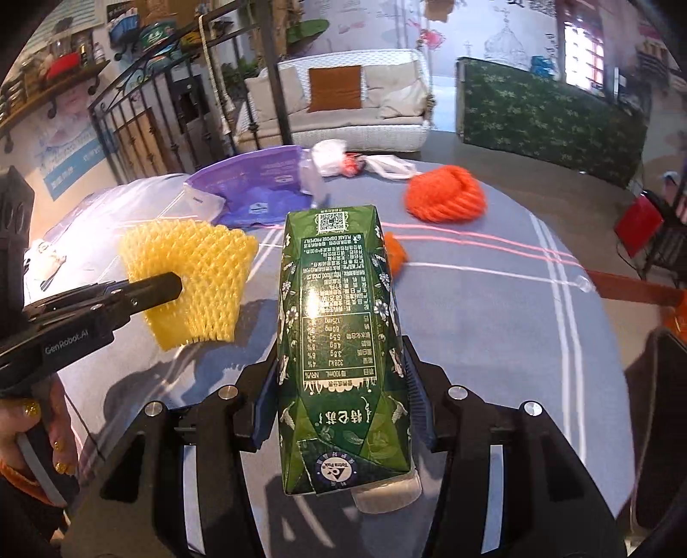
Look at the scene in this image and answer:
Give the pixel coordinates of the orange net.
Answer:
[446,193]

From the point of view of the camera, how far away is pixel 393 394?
0.267 ft

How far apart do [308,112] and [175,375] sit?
1742mm

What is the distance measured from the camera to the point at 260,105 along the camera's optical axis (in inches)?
55.40

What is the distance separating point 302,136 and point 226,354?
1300mm

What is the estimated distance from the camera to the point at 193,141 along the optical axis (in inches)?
35.80

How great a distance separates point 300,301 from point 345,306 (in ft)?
0.057

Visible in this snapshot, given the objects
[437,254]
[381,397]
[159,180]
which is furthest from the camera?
[159,180]

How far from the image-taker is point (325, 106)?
4.736 feet

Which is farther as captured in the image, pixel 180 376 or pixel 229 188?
pixel 229 188

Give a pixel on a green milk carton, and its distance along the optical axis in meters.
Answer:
[338,335], 0.091 meters

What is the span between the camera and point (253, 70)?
5.402 feet

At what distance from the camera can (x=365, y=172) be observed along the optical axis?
14.14 inches

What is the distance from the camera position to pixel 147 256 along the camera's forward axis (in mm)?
127

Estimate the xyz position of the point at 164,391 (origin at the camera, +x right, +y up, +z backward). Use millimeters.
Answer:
(-147, -91, -163)

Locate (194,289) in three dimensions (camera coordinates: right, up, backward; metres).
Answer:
(-0.097, -0.007, -0.150)

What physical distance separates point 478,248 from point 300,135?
1258 millimetres

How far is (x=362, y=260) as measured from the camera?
105mm

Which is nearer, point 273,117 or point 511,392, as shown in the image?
point 511,392
